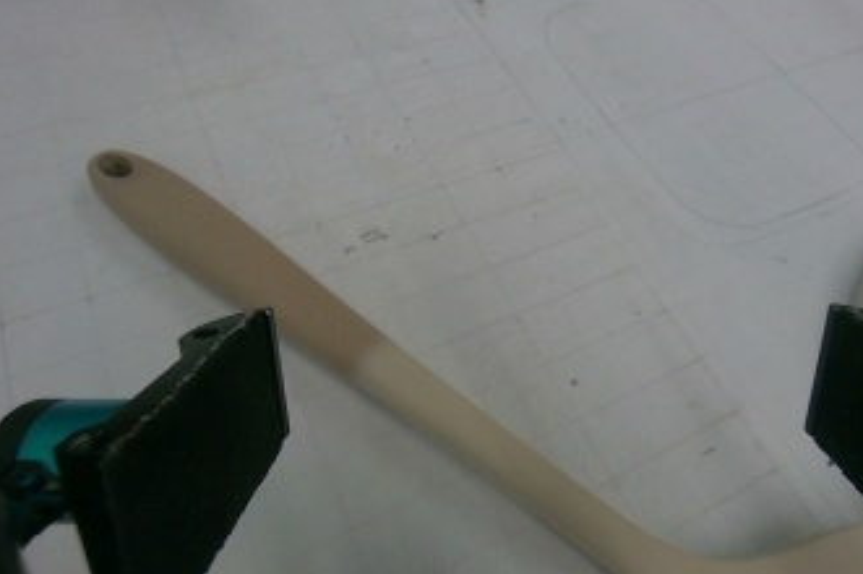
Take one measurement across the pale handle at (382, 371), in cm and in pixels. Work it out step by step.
Physical span ≈ 20.8 cm
Endpoints: (95, 156), (648, 570)
Apparent span = √((648 − 95)² + (570 − 156)²) = 691 px
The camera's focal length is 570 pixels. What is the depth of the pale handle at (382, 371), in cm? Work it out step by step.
Distance from the camera = focal length × physical span ÷ apparent span = 570 × 20.8 ÷ 691 = 17.2 cm
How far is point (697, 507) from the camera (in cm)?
16.2
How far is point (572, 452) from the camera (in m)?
0.166
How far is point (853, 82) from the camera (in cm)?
27.0
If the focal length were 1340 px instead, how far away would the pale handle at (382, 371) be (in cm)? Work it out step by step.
Distance from the camera = focal length × physical span ÷ apparent span = 1340 × 20.8 ÷ 691 = 40.3 cm
